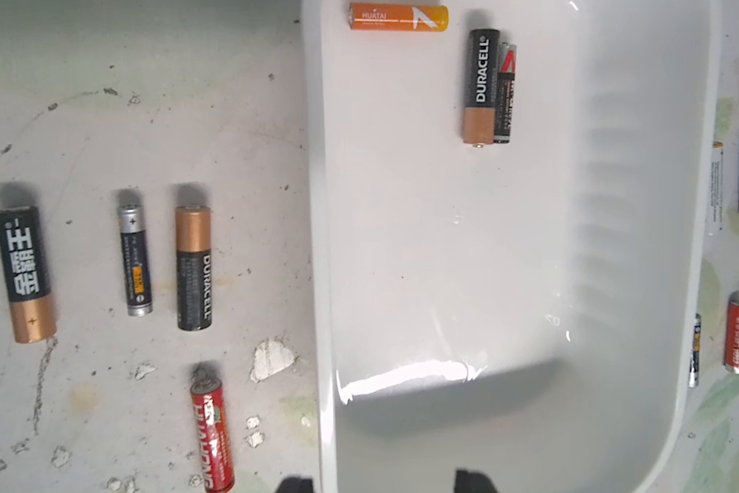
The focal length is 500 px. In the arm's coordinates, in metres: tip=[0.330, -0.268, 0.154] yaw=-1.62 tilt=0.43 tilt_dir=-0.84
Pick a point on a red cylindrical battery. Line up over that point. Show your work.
Red cylindrical battery: at (208, 407)
Going straight down, the gripper lands at: (314, 318)
Error right in the picture ≈ -0.037 m
Error up in the picture ≈ -0.054 m
Picture right, in the arm's axes = (cos(yaw), sin(yaw)) = (cos(-1.62), sin(-1.62)) = (-0.049, -0.999)
Picture up, in the arm's axes = (-sin(yaw), cos(yaw)) = (0.999, -0.049)
Move = error right × picture right + error up × picture up = -0.037 × (-0.049, -0.999) + (-0.054) × (0.999, -0.049) = (-0.052, 0.040) m
Goal = tip + move = (0.330, -0.268) + (-0.052, 0.040) = (0.278, -0.228) m
Length of the move = √((-0.052)² + 0.040²) = 0.066 m
Lined up already (within 0.02 m)? 0.066 ≥ 0.02, so no
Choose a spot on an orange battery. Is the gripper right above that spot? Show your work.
Orange battery: at (377, 17)
Going straight down, the gripper lands at: (314, 318)
Error right in the picture ≈ 0.039 m
Error up in the picture ≈ 0.100 m
Picture right, in the arm's axes = (cos(yaw), sin(yaw)) = (cos(-1.62), sin(-1.62)) = (-0.049, -0.999)
Picture up, in the arm's axes = (-sin(yaw), cos(yaw)) = (0.999, -0.049)
Move = error right × picture right + error up × picture up = 0.039 × (-0.049, -0.999) + 0.100 × (0.999, -0.049) = (0.098, -0.044) m
Goal = tip + move = (0.330, -0.268) + (0.098, -0.044) = (0.428, -0.312) m
Length of the move = √(0.098² + (-0.044)²) = 0.107 m
Lined up (within 0.02 m)? 0.107 ≥ 0.02, so no
